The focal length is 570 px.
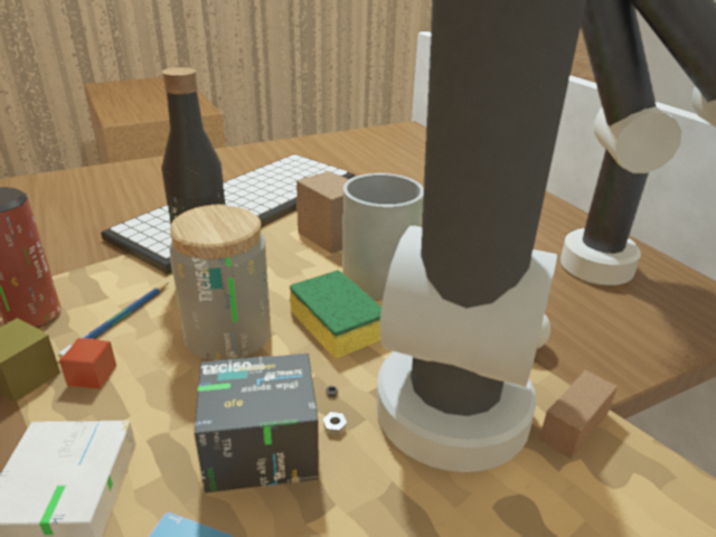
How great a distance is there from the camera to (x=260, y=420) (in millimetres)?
392

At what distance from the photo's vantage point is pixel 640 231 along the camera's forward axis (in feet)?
2.49

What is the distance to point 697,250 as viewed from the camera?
0.69 metres

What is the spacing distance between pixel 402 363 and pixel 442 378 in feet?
0.22

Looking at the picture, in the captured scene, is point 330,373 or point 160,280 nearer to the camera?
point 330,373

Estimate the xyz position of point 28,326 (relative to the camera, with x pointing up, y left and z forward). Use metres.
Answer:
(-0.051, 0.290, 0.503)

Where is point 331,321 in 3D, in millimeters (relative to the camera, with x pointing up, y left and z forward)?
(-50, 25, 538)

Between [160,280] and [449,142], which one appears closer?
[449,142]

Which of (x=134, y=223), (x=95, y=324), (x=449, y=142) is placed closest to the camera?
(x=449, y=142)

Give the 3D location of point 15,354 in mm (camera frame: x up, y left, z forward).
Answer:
(-71, 283, 471)

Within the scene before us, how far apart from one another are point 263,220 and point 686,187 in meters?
0.53

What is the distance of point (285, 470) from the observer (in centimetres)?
41.5

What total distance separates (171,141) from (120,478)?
307mm

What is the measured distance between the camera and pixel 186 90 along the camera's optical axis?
529 mm

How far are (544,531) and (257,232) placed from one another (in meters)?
0.32

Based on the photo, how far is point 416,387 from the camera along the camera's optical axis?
0.45 meters

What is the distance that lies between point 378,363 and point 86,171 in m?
0.63

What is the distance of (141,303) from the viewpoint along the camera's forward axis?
0.60m

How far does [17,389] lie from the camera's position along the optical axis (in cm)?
48.3

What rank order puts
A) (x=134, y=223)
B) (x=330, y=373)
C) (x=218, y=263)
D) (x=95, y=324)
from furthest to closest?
(x=134, y=223) > (x=95, y=324) > (x=330, y=373) > (x=218, y=263)

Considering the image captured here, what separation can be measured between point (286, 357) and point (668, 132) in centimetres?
43.8

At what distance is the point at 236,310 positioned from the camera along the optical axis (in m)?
0.50
